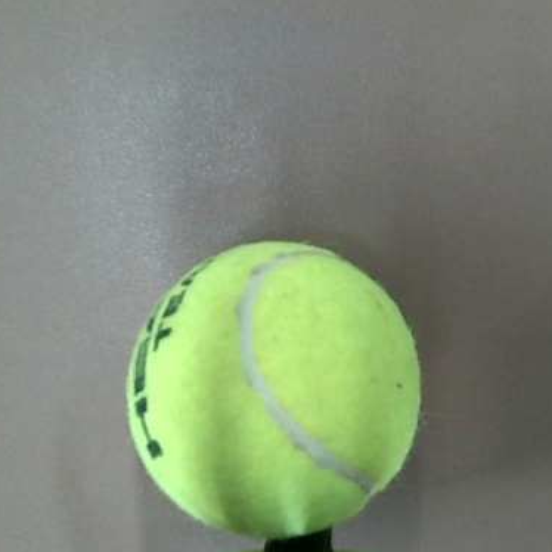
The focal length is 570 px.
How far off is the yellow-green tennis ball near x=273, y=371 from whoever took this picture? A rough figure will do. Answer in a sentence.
The yellow-green tennis ball near x=273, y=371 sits about 4 inches away.
